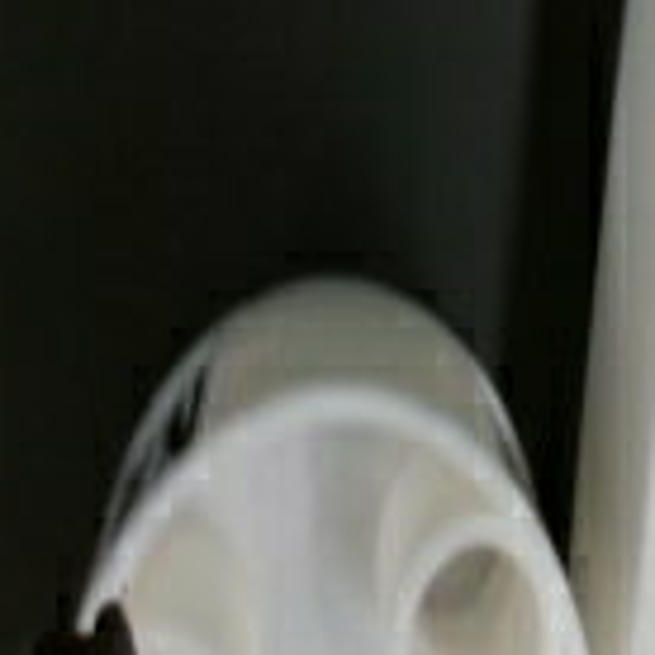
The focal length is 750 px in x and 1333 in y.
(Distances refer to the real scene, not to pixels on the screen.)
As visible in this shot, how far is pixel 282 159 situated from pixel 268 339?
21mm

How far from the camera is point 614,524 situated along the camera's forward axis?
0.141 m

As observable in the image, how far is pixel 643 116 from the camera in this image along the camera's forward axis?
132mm

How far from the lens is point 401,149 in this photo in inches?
5.72

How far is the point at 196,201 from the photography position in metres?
0.146

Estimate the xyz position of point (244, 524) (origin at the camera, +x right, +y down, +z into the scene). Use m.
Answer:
(-0.016, 0.022, 0.149)

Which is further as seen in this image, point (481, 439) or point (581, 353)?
point (581, 353)

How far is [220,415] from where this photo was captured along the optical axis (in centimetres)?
12.7

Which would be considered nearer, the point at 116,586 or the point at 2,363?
the point at 116,586

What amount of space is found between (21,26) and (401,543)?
8.5cm

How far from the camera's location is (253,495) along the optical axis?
0.486ft

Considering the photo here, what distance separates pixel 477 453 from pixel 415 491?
0.74 inches

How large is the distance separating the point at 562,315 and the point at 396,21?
50 millimetres

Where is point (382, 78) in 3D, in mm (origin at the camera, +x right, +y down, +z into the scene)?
(10, -27, 142)

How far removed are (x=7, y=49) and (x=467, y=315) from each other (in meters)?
0.090

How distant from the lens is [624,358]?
13.8 centimetres

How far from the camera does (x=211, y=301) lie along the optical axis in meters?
0.150

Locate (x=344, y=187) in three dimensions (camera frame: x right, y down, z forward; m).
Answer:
(0.003, -0.015, 0.146)

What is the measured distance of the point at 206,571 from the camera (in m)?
0.145

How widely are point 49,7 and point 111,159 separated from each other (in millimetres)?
18

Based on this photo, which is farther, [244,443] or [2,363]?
[2,363]
